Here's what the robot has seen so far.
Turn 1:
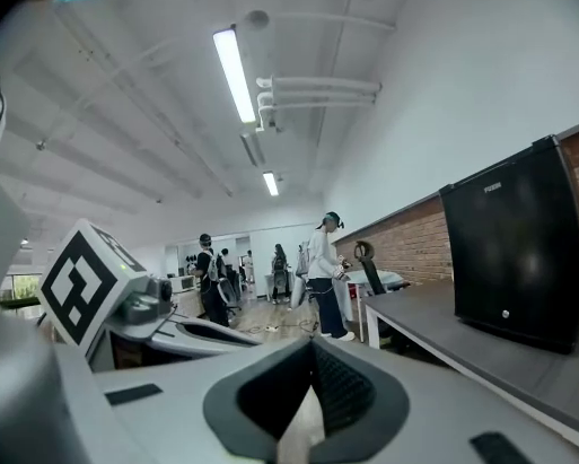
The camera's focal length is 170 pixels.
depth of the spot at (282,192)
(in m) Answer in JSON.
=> {"value_m": 5.27}
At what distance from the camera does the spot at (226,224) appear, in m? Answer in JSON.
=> {"value_m": 5.14}
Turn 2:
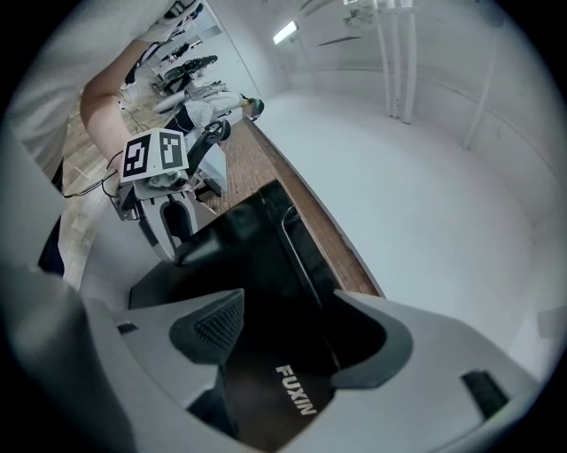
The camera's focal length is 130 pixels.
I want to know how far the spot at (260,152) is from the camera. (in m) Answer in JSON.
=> {"value_m": 1.75}
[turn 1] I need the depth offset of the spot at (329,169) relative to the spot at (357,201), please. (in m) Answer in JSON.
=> {"value_m": 1.27}
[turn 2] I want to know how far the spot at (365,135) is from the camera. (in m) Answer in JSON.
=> {"value_m": 1.03}
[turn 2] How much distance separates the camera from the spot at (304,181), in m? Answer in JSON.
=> {"value_m": 1.03}
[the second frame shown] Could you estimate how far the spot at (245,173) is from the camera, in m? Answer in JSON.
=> {"value_m": 1.59}
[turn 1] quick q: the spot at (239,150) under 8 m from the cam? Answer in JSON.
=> {"value": true}
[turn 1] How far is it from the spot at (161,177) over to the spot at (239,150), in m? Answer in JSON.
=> {"value_m": 2.41}
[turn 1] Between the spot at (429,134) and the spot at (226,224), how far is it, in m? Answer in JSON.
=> {"value_m": 5.13}
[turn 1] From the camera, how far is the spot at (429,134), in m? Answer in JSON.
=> {"value_m": 1.00}
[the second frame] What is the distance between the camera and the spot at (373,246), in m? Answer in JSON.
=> {"value_m": 0.63}
